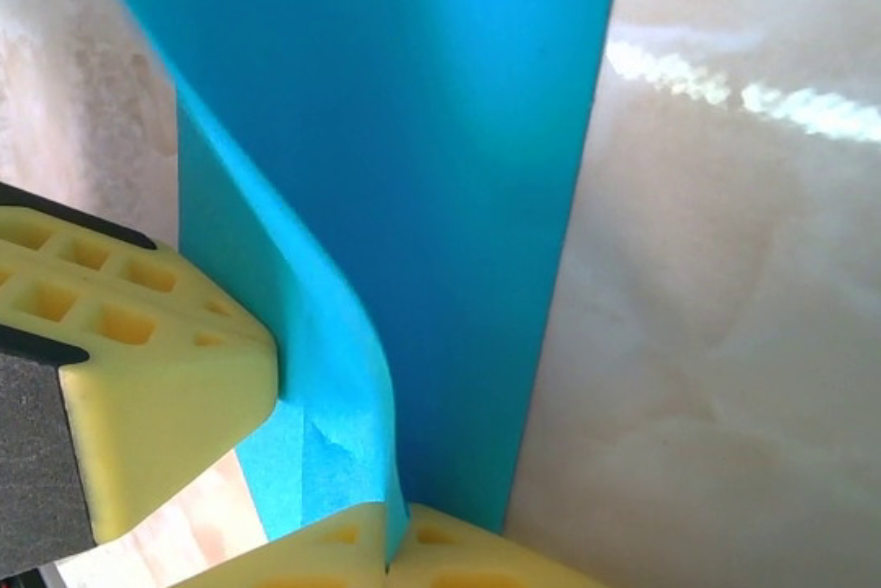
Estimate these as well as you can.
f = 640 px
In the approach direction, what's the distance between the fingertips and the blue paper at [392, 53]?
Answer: 0.9 inches from the fingertips.
